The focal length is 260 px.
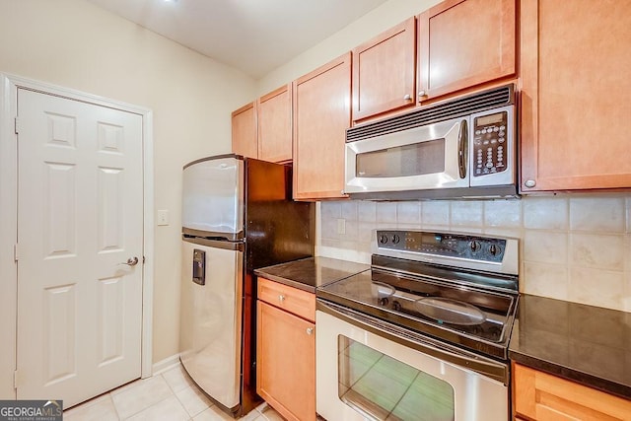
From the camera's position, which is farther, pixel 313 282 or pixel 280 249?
pixel 280 249

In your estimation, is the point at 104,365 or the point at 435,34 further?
the point at 104,365

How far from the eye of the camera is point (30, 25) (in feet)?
4.97

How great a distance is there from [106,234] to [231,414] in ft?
4.68

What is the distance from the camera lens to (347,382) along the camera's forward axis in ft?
3.96

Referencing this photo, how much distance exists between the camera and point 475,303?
44.6 inches

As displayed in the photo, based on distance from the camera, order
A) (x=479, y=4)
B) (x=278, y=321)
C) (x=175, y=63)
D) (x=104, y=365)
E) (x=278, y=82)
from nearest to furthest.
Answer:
(x=479, y=4) < (x=278, y=321) < (x=104, y=365) < (x=175, y=63) < (x=278, y=82)

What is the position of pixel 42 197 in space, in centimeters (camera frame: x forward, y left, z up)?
(156, 162, 8)

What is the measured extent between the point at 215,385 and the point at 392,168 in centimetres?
169

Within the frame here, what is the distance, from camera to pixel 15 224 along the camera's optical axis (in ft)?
4.86

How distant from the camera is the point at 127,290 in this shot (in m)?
1.90

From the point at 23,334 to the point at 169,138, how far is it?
1.51 metres

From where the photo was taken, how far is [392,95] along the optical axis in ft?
4.37

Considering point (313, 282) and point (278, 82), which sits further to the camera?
point (278, 82)

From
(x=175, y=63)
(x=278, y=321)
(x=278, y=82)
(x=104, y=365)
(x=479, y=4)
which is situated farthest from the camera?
(x=278, y=82)

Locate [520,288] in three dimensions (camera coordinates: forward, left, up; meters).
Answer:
(1.24, -0.97, -0.37)

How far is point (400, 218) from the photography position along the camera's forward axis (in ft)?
5.44

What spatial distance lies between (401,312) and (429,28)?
126cm

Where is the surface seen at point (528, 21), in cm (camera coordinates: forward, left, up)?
(95, -77, 69)

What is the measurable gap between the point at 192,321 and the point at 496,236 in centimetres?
199

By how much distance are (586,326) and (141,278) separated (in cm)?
248

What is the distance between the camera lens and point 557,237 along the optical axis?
1.16m

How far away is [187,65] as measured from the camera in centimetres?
220
